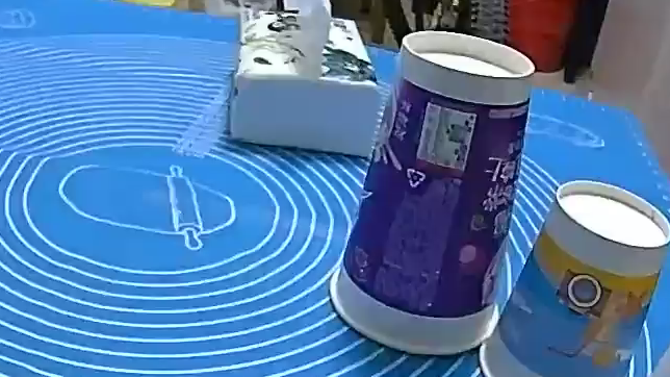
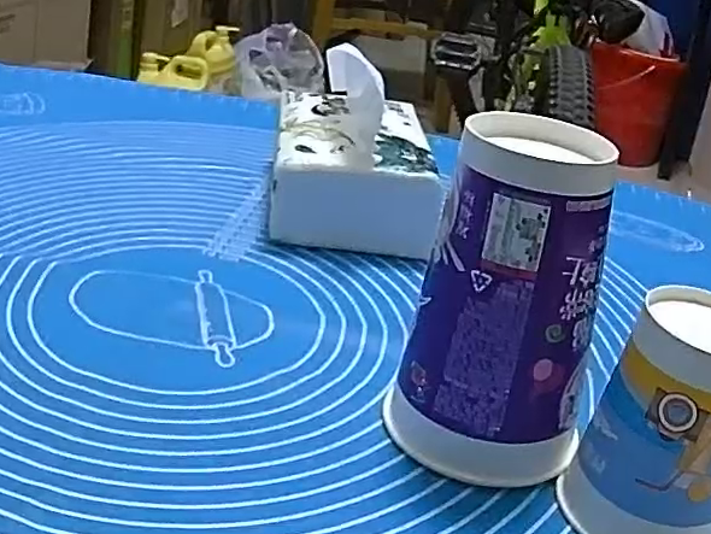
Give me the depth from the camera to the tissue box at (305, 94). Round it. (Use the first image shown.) Approximately 0.47 meters
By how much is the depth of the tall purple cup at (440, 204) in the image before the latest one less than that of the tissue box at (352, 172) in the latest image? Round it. 0.16 meters
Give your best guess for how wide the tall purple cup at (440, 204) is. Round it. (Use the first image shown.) Approximately 0.06 meters
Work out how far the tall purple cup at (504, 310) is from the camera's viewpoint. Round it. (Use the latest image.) Approximately 0.30 meters
